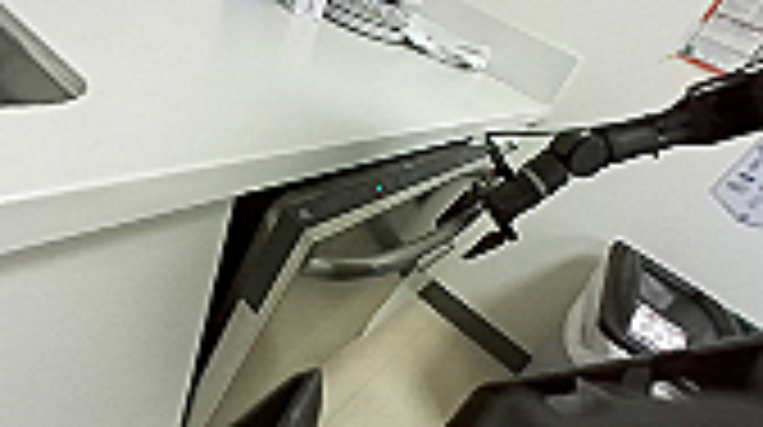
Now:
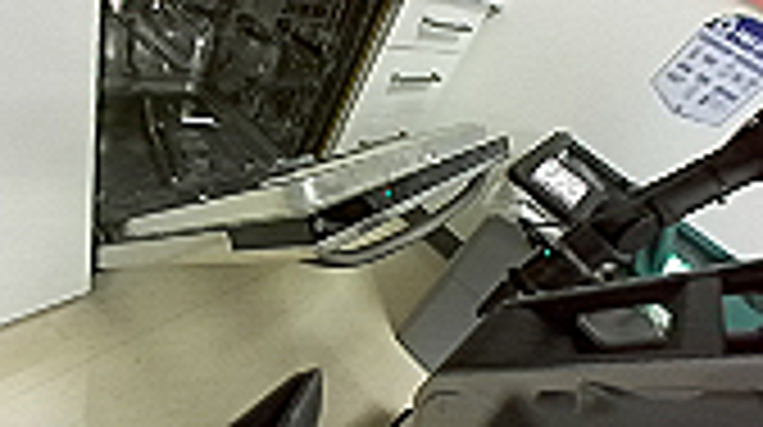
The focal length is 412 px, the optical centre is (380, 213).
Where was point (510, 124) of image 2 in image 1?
hidden
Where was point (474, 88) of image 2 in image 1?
hidden
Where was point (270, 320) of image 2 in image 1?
hidden
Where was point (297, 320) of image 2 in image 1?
hidden
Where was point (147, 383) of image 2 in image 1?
out of view
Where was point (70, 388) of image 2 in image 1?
out of view
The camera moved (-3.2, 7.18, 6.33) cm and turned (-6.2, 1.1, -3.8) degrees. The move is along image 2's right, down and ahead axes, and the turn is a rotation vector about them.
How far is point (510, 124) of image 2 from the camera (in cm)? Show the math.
In image 1: hidden, so can't triangulate
Depth by eye ≈ 134.6 cm
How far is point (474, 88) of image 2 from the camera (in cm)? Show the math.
In image 1: hidden, so can't triangulate
Depth by eye ≈ 137.5 cm
